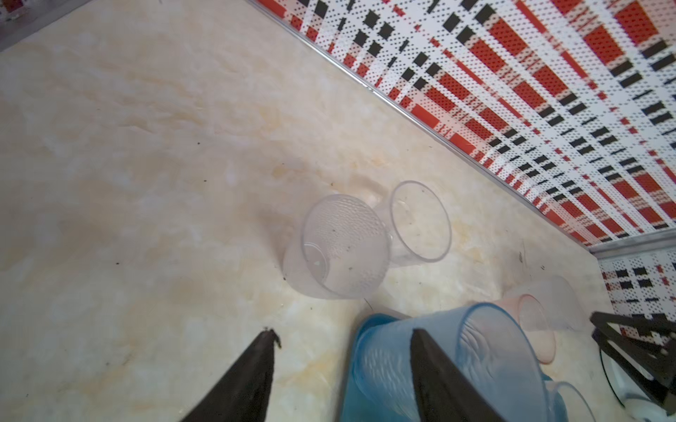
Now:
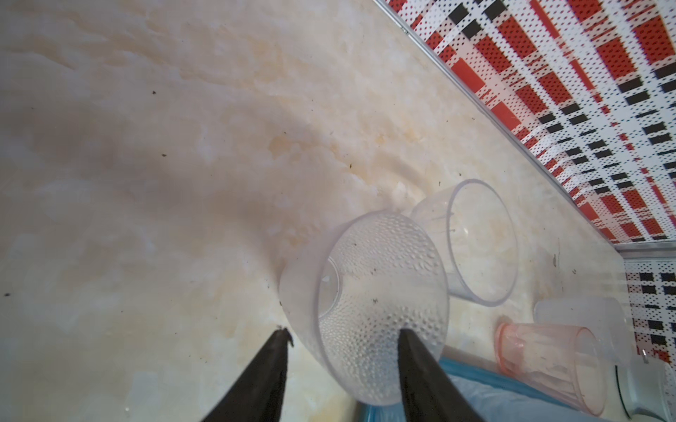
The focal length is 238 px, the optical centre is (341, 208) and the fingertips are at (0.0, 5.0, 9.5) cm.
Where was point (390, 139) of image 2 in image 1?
[362, 165]
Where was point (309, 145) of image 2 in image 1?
[301, 171]
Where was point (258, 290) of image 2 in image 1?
[268, 268]
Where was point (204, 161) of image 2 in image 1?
[229, 184]
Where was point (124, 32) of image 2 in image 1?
[181, 109]
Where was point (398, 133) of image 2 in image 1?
[367, 160]
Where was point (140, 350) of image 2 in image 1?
[191, 303]
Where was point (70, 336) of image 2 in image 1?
[150, 291]
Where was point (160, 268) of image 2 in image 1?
[204, 251]
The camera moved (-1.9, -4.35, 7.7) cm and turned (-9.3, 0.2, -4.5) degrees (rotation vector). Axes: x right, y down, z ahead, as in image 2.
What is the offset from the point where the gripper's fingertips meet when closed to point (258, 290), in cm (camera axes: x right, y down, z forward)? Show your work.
Same point in image 1: (268, 268)
Lens distortion: small
Without the rotation = (268, 268) rotated by (9.3, -0.2, 4.5) degrees = (266, 223)
Parallax in y = 223 - 290 = -67 px
Pixels from centre = 223 - 208 = 15 px
Depth = (focal length · move down - pixels from centre · move ahead) / parallax = (238 · (-4.35) - 15 · 7.7) / (-67) = (-1035.3 - 115.5) / (-67) = -1150.8 / (-67) = 17.2 cm
Right of the camera ≈ -6.1 cm
Down from the camera ≈ 5.6 cm
Offset = (right, down, depth) - fingertips = (-6.1, 5.6, 17.2) - (0.0, 5.0, 9.5) = (-6.1, 0.6, 7.7) cm
Between the fingers? no
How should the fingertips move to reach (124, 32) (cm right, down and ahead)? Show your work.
Same point in image 1: (181, 109)
Lens distortion: small
Without the rotation = (181, 109) rotated by (9.3, -0.2, 4.5) degrees = (176, 46)
Parallax in x = 176 - 124 = 52 px
Pixels from centre = 176 - 341 = -165 px
Depth = (focal length · move right - pixels from centre · move ahead) / parallax = (238 · (-1.9) - (-165) · 7.7) / 52 = (-452.2 - (-1270.5)) / 52 = 818.3 / 52 = 15.7 cm
Right of the camera ≈ -14.4 cm
Down from the camera ≈ -10.9 cm
Offset = (right, down, depth) - fingertips = (-14.4, -10.9, 15.7) - (0.0, 5.0, 9.5) = (-14.4, -15.9, 6.2) cm
Between the fingers? no
